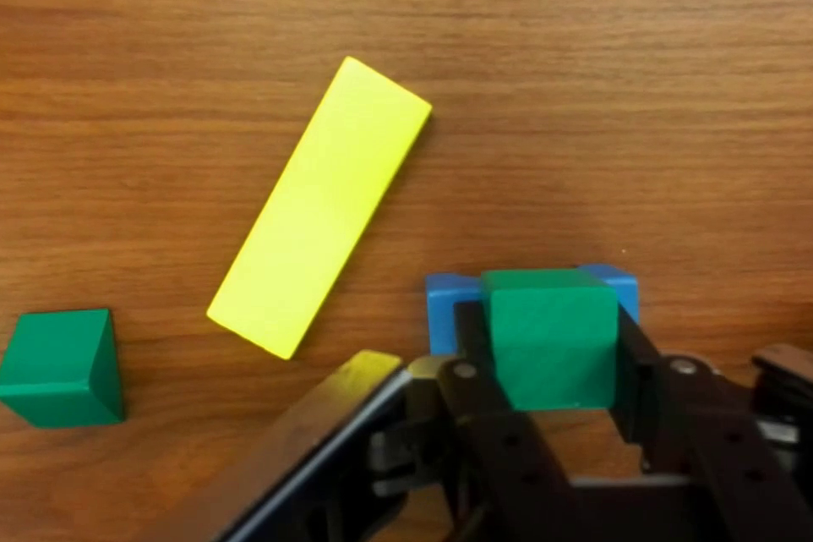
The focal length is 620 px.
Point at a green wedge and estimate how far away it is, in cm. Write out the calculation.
Location: (60, 367)
Edge pixels: (54, 312), (61, 427)
Size in pixels = √((61 - 54)² + (427 - 312)²) = 115 px
Real size ≈ 3.8 cm
Depth = focal length · real size / size in pixels = 620 · 3.8 / 115 = 20.5 cm
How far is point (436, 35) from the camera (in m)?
0.194
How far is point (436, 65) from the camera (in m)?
0.195
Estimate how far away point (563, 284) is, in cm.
15.2
